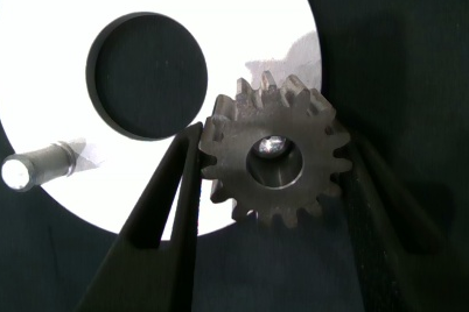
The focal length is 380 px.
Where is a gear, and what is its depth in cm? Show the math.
Pixel: (274, 133)
Endpoints: (266, 221), (285, 80)
Size in pixels = sqrt((285 - 266)^2 + (221 - 80)^2) = 142 px
Actual size: about 4.1 cm
Depth = focal length * actual size / size in pixels = 380 * 4.1 / 142 = 11.0 cm
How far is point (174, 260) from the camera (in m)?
0.07
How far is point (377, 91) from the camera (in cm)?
14.5
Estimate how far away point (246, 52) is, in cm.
14.0
